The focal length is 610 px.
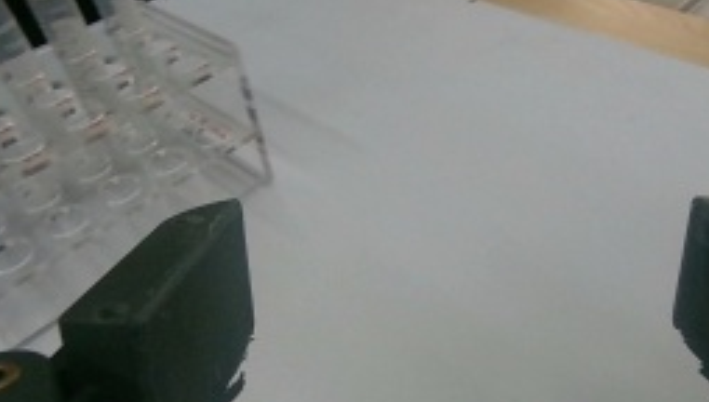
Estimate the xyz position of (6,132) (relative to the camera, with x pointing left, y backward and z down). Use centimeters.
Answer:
(12.8, -24.2, -2.5)

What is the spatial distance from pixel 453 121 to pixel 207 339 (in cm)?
26.2

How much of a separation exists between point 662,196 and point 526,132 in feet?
0.26

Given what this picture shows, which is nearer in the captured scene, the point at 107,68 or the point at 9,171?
the point at 9,171

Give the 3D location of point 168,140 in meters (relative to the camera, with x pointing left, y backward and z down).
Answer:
(0.078, -0.271, -0.025)

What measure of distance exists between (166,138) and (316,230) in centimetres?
7.4

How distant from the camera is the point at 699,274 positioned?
0.294 feet

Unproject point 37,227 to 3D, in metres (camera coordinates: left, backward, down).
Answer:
(0.125, -0.256, 0.011)

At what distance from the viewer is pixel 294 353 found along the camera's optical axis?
0.23 m

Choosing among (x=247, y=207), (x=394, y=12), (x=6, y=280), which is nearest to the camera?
(x=6, y=280)

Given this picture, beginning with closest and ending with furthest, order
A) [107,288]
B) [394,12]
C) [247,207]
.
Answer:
[107,288]
[247,207]
[394,12]

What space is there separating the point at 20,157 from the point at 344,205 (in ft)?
0.43

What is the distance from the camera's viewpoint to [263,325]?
24.4cm

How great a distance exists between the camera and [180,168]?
0.28 meters

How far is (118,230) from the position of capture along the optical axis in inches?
11.46

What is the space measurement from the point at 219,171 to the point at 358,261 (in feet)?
0.31

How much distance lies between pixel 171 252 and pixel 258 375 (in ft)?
0.51

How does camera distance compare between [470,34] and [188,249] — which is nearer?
[188,249]

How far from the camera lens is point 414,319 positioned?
0.775 feet

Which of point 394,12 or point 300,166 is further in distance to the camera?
point 394,12

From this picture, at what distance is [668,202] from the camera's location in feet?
0.87

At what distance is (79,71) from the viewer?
0.27 meters

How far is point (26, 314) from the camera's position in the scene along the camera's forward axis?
261mm
